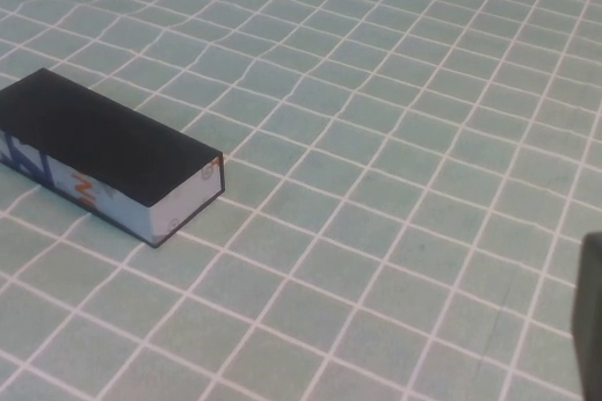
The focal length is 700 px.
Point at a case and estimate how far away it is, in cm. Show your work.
Position in the image: (108, 157)
Edges: (81, 206), (128, 107)
Size in pixels = sqrt((128 - 81)**2 + (206 - 107)**2) = 110 px
Physical size ~ 7.7 cm
Distance from the camera = focal length * physical size / size in pixels = 700 * 7.7 / 110 = 49.0 cm
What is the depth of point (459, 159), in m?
0.533
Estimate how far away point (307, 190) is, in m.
0.494
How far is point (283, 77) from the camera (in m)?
0.601
